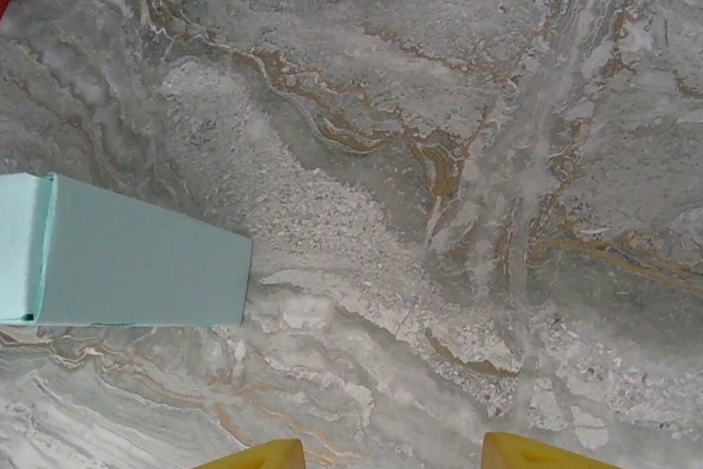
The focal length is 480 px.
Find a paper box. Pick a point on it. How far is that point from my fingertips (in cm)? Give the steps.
Where the fingertips would meet: at (393, 459), depth ~ 9.3 cm
Paper box: at (129, 255), depth ~ 15.7 cm
Ahead = object depth - fingertip depth = 15.7 - 9.3 = 6.4 cm
Right of the fingertips ~ -8.7 cm
Down from the fingertips ~ -4.3 cm
Straight-line distance = sqrt(ahead**2 + right**2 + down**2) = sqrt(6.4**2 + (-8.7)**2 + (-4.3)**2) = 11.6 cm
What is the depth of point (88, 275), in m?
0.14
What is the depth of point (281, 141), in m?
0.23
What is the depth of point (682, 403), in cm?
17.3
